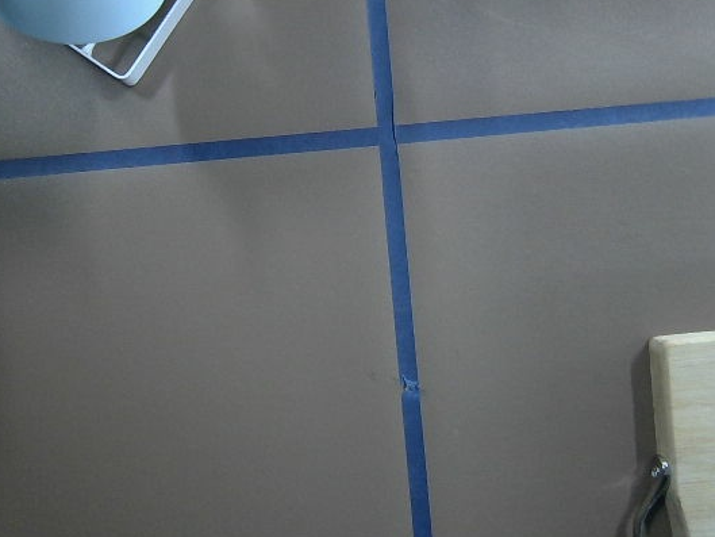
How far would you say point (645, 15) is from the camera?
13.39 inches

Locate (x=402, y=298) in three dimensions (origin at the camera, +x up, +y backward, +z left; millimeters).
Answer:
(-16, -338, -24)

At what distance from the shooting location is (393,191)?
1.104 ft

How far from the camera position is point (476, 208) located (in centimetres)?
33.9

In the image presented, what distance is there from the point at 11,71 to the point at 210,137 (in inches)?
4.40

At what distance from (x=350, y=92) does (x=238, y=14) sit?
7.3 centimetres

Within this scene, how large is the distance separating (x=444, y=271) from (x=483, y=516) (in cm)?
13.3

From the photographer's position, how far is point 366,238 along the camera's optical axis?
13.24 inches

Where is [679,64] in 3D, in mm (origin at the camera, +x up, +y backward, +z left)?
(110, -342, -172)

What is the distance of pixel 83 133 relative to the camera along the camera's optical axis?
327 mm

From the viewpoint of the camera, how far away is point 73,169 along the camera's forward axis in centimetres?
32.7

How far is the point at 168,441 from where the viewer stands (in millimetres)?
334

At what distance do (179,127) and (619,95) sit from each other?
0.774ft

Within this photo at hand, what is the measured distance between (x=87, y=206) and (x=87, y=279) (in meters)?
0.04

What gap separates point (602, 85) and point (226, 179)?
0.21 meters

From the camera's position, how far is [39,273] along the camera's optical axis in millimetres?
328

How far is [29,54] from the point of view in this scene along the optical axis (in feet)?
1.06

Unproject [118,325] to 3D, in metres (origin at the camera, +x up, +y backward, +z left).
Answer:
(-0.030, -0.331, 0.128)
